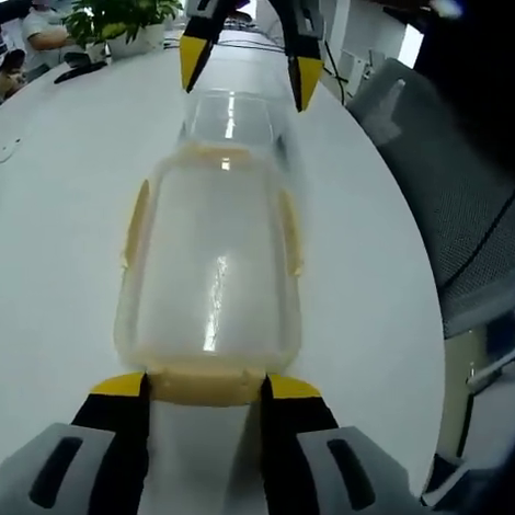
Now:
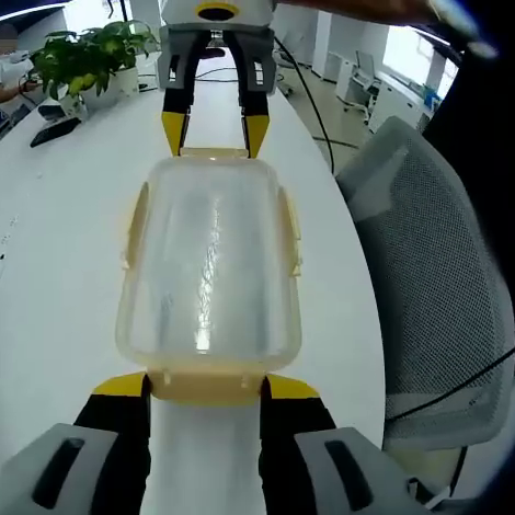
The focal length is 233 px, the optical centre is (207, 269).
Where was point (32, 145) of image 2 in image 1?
[55, 81]
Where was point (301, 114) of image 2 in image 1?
hidden
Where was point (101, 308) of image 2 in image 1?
[119, 149]
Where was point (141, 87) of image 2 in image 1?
[166, 44]
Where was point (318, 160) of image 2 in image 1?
[328, 96]
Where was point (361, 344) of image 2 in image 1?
[391, 209]
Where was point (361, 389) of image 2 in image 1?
[404, 251]
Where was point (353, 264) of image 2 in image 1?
[368, 154]
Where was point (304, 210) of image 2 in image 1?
[318, 115]
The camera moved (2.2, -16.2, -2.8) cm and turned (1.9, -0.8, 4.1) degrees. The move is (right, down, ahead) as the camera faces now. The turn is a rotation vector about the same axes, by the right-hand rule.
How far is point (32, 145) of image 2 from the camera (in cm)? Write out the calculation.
Same point in image 1: (55, 81)
Lens distortion: too large to triangulate
Depth by eye ≈ 48.1 cm
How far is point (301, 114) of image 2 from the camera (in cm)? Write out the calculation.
Same point in image 1: hidden, so can't triangulate
Depth by eye ≈ 201.2 cm
